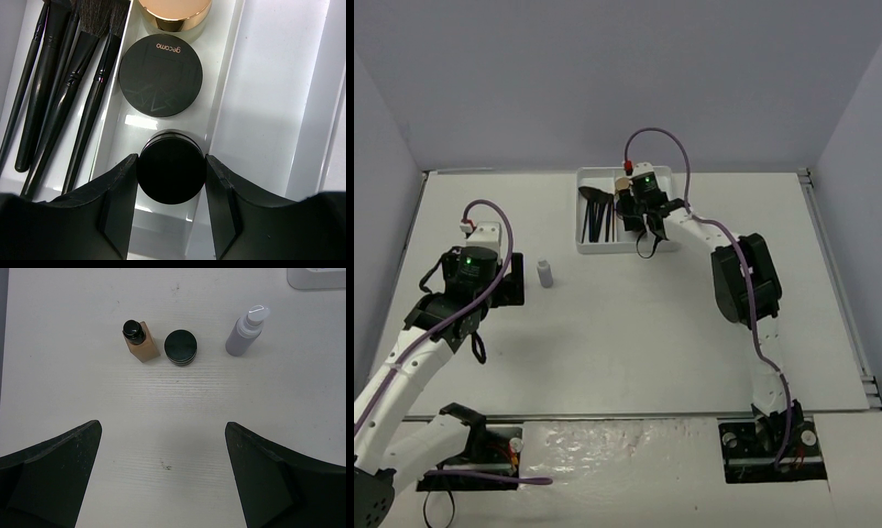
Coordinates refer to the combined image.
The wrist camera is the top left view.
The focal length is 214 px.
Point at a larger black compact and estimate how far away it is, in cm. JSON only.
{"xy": [161, 75], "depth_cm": 15.7}
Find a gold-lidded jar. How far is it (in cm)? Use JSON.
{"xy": [173, 13], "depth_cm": 14.0}
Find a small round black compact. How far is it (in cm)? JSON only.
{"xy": [171, 181], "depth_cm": 13.7}
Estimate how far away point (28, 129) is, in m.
0.17
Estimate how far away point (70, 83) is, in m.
0.17
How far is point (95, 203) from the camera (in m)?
0.07
